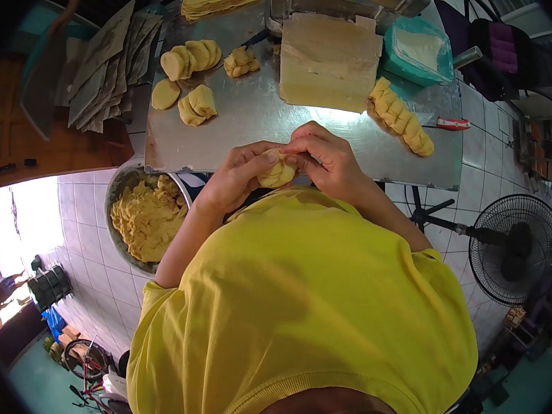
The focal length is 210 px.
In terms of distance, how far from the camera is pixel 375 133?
1.139 feet

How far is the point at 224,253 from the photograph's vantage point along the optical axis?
0.200 meters

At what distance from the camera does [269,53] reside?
0.334 meters

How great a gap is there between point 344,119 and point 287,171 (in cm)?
17.7

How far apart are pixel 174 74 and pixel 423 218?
121.7cm

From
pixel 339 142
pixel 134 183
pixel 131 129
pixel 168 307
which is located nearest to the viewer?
pixel 168 307

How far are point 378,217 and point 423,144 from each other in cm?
20.4

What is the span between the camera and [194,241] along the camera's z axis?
0.922ft

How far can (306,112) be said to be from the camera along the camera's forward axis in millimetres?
349

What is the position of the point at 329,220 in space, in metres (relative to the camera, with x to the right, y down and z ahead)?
(0.060, 0.015, 0.230)

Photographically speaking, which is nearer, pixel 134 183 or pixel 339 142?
pixel 339 142

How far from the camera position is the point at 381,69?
32.4cm

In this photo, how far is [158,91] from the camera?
0.323m

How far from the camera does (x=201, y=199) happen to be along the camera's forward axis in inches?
10.22

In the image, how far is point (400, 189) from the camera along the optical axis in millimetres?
979

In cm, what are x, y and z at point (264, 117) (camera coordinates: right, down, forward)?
(-2.2, -15.9, 35.4)

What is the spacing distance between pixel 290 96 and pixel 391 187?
0.834 meters

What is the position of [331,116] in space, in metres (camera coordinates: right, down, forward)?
(0.098, -0.162, 0.347)

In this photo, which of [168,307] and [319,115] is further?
[319,115]

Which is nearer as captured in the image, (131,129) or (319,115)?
(319,115)

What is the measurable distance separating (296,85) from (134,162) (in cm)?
56.3

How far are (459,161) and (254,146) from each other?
1.375m

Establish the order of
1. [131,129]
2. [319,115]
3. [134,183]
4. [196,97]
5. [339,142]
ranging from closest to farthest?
[339,142] < [196,97] < [319,115] < [134,183] < [131,129]
